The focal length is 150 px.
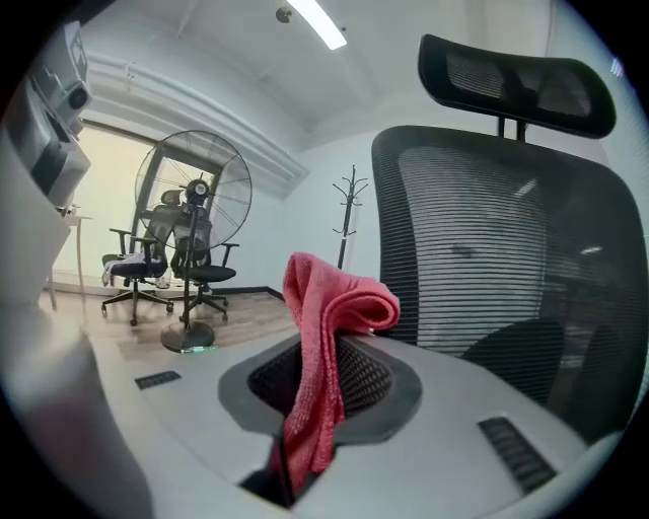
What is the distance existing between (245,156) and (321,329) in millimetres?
2598

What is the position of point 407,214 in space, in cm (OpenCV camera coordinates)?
(9.2, -4.8, 15.7)

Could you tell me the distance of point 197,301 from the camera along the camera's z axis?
1217mm

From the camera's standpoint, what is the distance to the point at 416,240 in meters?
0.144

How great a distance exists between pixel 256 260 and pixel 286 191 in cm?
128.1

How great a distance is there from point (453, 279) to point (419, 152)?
188 millimetres

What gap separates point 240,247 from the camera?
2.105 metres

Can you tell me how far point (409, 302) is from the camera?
0.124m

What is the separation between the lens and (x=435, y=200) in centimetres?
15.1

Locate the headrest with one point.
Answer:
(518, 76)

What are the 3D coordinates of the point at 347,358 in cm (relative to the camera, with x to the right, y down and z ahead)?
(1.3, 6.1, 8.3)

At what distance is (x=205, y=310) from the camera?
1.365 metres

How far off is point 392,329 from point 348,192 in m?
1.836

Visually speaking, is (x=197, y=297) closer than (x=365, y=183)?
Yes

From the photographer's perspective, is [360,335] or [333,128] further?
[333,128]

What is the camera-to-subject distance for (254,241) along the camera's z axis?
2.250 m

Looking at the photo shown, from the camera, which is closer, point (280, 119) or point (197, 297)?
point (197, 297)

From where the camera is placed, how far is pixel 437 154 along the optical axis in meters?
0.168
